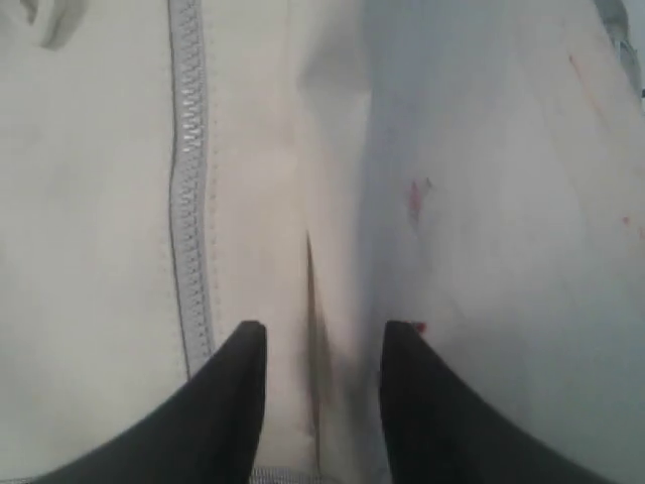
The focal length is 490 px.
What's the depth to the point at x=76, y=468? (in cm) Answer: 6.3 centimeters.
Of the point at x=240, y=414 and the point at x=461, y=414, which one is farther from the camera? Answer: The point at x=240, y=414.
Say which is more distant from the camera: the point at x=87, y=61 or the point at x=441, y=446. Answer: The point at x=87, y=61.
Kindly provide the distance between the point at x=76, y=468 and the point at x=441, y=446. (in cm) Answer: 5.6 centimeters.
